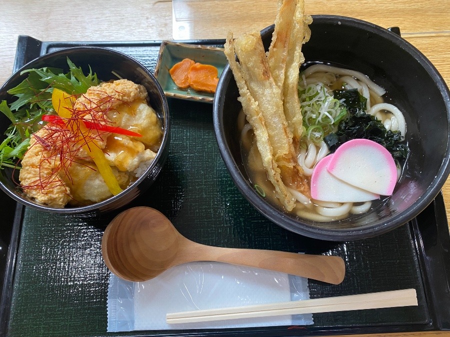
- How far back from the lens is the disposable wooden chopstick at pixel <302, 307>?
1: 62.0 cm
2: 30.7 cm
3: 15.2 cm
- 2
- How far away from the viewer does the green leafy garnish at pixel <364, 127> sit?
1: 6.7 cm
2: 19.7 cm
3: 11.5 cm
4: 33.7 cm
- 4
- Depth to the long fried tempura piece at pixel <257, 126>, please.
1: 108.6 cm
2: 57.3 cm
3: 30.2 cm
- 3
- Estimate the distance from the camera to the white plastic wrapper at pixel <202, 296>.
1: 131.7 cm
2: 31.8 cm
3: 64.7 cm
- 2
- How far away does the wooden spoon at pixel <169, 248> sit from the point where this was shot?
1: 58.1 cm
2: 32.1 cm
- 2
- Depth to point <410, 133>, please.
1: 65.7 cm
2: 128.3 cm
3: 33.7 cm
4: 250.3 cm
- 3
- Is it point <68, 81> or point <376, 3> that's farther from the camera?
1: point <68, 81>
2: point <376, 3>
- 2
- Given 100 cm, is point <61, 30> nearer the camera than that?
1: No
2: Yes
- 2
